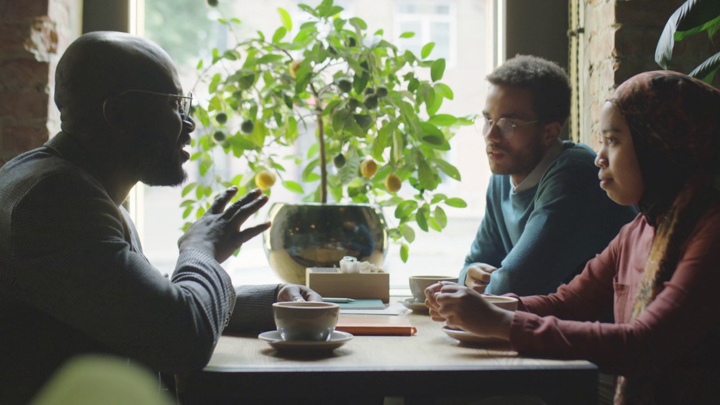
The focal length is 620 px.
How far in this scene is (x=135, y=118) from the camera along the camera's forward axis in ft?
3.88

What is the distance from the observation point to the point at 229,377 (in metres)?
0.87

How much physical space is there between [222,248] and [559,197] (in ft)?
2.91

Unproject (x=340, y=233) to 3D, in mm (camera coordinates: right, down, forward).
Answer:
(-58, 90, 1790)

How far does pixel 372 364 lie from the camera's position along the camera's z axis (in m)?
0.91

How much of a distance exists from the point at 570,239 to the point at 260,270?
3.88 ft

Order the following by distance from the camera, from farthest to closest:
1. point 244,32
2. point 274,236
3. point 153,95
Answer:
1. point 244,32
2. point 274,236
3. point 153,95

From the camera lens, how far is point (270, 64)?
6.60ft

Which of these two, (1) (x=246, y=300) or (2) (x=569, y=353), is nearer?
(2) (x=569, y=353)

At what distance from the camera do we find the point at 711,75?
1.49m

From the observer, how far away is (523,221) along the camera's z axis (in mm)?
1779

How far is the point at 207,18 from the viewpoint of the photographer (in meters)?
2.28

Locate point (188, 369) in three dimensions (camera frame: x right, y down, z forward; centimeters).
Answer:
(-25, 24, 90)

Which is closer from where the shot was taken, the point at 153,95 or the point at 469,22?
the point at 153,95

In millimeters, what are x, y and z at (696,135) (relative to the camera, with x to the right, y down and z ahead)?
(602, -119, 1106)

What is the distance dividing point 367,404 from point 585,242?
0.69 metres

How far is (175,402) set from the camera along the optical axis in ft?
4.05

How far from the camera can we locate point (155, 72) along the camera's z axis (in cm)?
121

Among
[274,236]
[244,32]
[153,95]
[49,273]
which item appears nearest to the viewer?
[49,273]

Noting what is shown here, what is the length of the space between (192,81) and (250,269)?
72 cm

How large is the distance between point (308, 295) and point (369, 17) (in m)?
1.31

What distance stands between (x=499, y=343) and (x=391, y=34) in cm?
147

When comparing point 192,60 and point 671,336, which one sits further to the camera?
point 192,60
